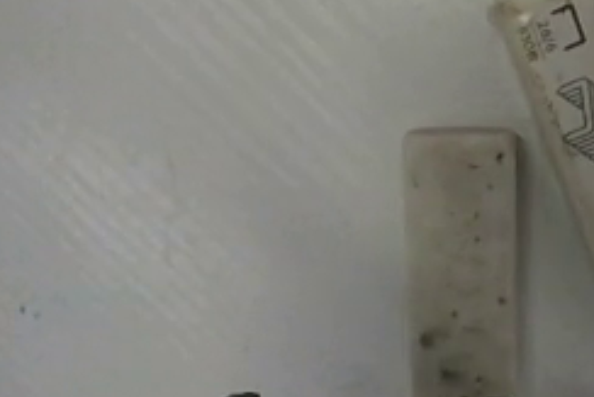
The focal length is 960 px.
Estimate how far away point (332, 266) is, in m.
0.19
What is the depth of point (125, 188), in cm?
18.8
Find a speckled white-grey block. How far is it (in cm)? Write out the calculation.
Pixel: (463, 171)
Edge pixels: (410, 271), (517, 271)
Apparent size = 517 − 410 = 107 px
Actual size ≈ 2.0 cm
Depth = focal length × actual size / apparent size = 960 × 2.0 / 107 = 17.9 cm
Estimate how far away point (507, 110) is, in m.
0.18
